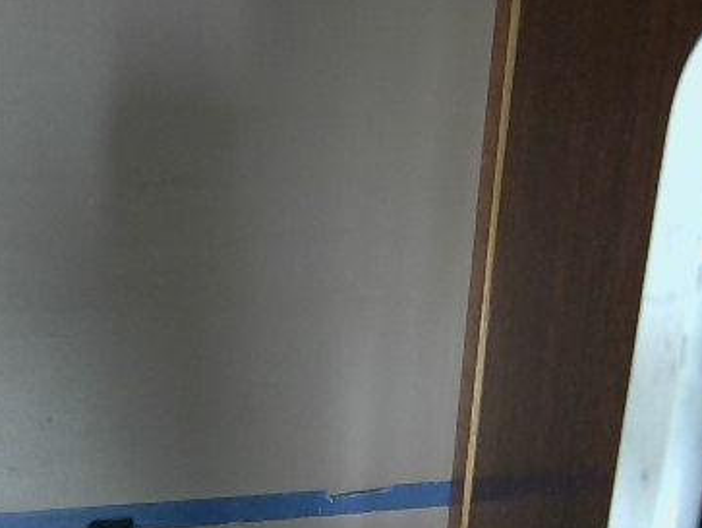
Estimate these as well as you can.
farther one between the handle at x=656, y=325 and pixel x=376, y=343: Pixel x=376, y=343
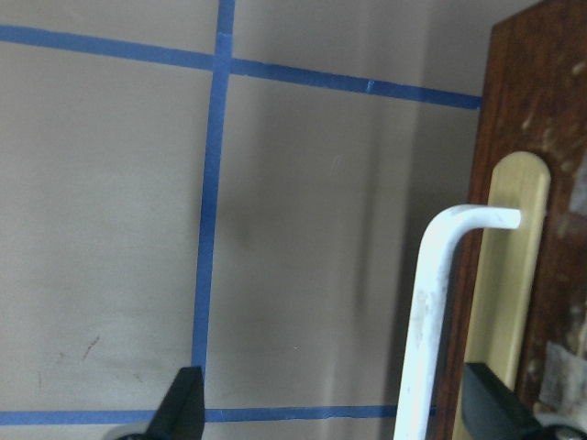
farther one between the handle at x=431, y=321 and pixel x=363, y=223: Pixel x=363, y=223
